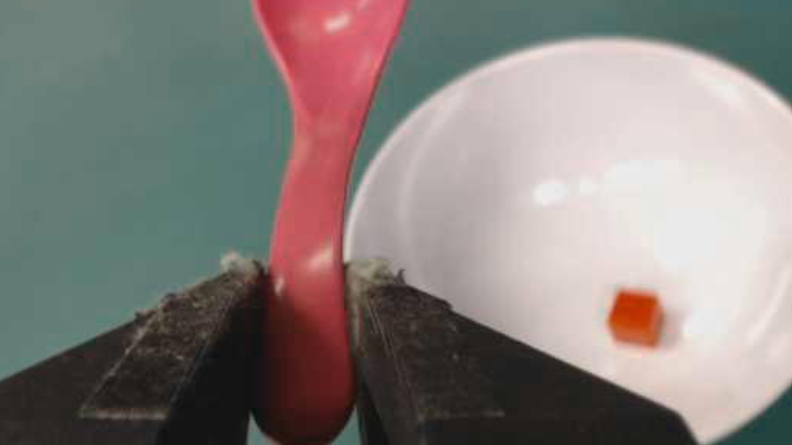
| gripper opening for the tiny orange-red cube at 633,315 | 0.7 inches |
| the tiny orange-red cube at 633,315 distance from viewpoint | 13.6 inches |
